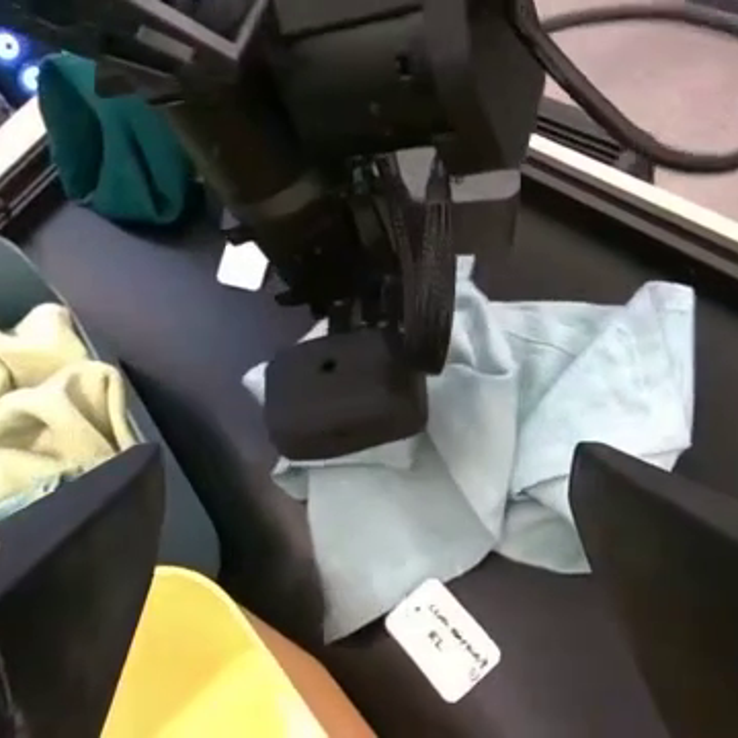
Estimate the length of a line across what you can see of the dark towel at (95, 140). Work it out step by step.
True size: about 15.3 cm
Edges: (37, 96), (188, 210)
Apparent size = sqrt((188 - 37)^2 + (210 - 96)^2) = 189 px
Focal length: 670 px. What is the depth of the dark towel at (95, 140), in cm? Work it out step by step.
Distance = focal length * true size / apparent size = 670 * 15.3 / 189 = 54.2 cm
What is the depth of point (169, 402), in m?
0.46
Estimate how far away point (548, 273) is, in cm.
38.6
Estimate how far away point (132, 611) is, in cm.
9.0
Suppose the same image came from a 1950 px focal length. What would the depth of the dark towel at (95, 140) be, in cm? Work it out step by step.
Distance = focal length * true size / apparent size = 1950 * 15.3 / 189 = 157.9 cm
